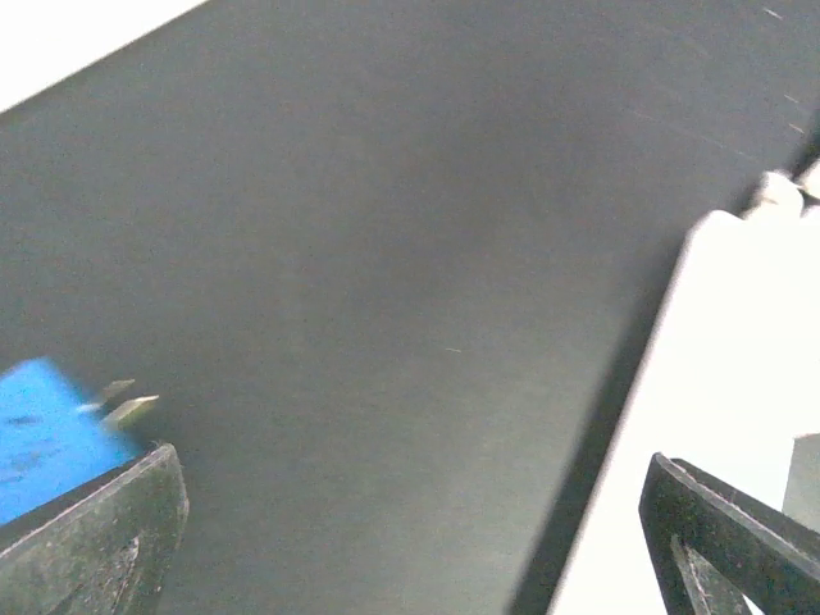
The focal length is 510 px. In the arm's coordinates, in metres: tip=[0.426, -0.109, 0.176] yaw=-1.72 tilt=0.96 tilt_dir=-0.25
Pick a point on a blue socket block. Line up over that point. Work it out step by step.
Blue socket block: at (58, 447)
Where the gripper would land: (366, 546)
Error right in the picture ≈ -0.120 m
Error up in the picture ≈ 0.025 m
Picture right, in the arm's axes = (cos(yaw), sin(yaw)) = (cos(-1.72), sin(-1.72)) = (-0.149, -0.989)
Picture up, in the arm's axes = (-sin(yaw), cos(yaw)) = (0.989, -0.149)
Move = error right × picture right + error up × picture up = -0.120 × (-0.149, -0.989) + 0.025 × (0.989, -0.149) = (0.043, 0.115) m
Target = tip + move = (0.426, -0.109) + (0.043, 0.115) = (0.469, 0.006) m
Distance to move = √(0.043² + 0.115²) = 0.123 m
Lined up to begin with (within 0.02 m)? 0.123 ≥ 0.02, so no
